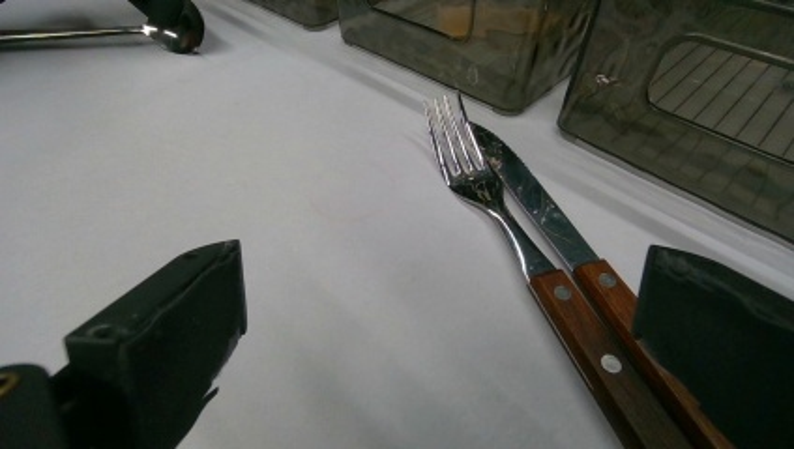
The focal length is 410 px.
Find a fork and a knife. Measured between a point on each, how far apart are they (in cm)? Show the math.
Fork: at (643, 425), depth ≈ 11.1 cm
Knife: at (611, 294), depth ≈ 13.9 cm
Difference across the image ≈ 3.2 cm
Depth difference = 13.9 - 11.1 = 2.8 cm
Total distance = √(difference across the image² + depth difference²) = √(3.2² + 2.8²) = 4.3 cm
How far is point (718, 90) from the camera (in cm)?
23.0
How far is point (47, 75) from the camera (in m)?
0.28
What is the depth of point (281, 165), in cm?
20.4
